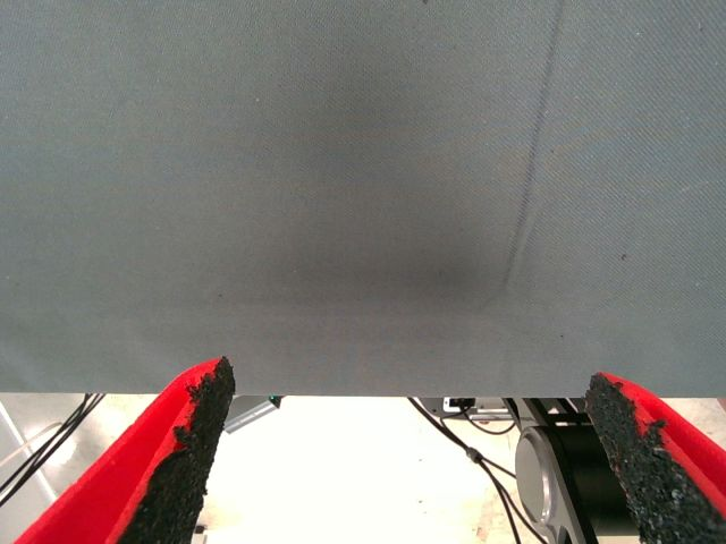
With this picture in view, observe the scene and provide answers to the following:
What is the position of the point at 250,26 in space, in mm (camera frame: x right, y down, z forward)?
(-40, -82, 144)

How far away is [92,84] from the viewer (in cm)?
15.2

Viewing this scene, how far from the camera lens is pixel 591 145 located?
0.165 metres

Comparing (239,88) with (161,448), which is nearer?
(161,448)

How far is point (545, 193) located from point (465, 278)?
0.048 meters

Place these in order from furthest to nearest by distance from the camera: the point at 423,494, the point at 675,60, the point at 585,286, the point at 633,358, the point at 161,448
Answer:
the point at 423,494 > the point at 633,358 > the point at 585,286 > the point at 675,60 > the point at 161,448

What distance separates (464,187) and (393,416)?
4.534 ft

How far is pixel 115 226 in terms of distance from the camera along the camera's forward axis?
17.9cm

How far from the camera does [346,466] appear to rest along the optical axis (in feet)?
5.199

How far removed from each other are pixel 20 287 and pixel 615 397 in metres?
0.231

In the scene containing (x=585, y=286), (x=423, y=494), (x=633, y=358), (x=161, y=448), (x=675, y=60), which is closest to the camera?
(x=161, y=448)

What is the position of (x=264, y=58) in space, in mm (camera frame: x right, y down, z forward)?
(-36, -74, 148)

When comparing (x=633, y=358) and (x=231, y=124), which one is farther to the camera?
(x=633, y=358)

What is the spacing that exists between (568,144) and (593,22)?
0.040m

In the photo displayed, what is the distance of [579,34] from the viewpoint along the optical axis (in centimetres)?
14.6

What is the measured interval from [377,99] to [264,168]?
49 millimetres

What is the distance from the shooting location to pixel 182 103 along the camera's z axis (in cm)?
15.5

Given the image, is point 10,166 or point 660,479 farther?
point 10,166

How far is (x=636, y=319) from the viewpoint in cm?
20.7

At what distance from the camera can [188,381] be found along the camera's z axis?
0.272 feet

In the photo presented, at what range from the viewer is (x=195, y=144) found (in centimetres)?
16.3

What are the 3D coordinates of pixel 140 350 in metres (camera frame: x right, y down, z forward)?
(-0.112, 0.036, 0.213)

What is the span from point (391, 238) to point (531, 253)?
0.198ft
